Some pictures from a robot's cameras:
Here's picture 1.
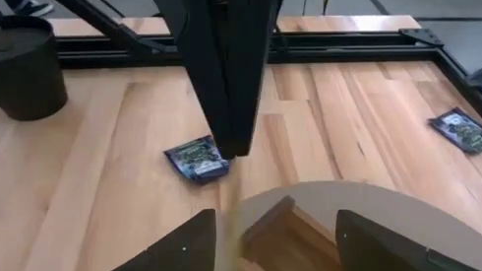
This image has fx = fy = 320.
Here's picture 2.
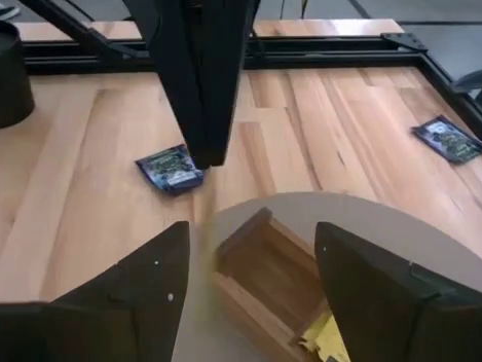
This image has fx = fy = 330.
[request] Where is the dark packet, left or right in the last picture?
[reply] Right
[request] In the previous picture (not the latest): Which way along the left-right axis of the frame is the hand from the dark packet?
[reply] Left
